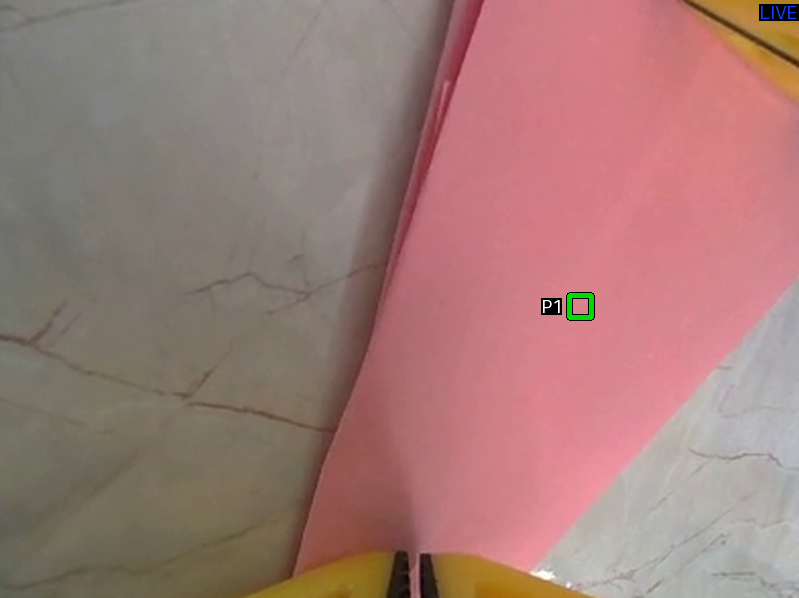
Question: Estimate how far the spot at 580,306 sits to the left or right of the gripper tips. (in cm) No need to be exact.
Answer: The lateral offset of the spot at 580,306 from the gripper fingertips is 2 centimeters right.

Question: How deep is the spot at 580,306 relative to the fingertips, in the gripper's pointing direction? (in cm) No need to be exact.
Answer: To be level with the spot at 580,306, the gripper must still advance 2 centimeters.

